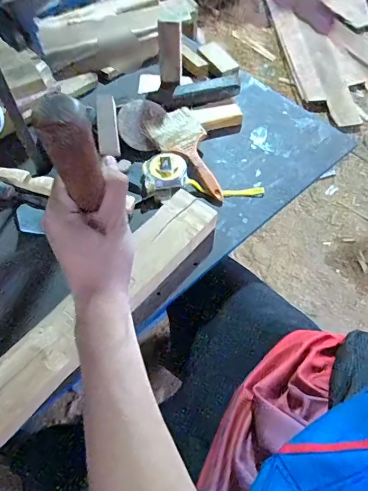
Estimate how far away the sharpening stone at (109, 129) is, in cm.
63.9
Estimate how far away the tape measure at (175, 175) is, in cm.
61.7
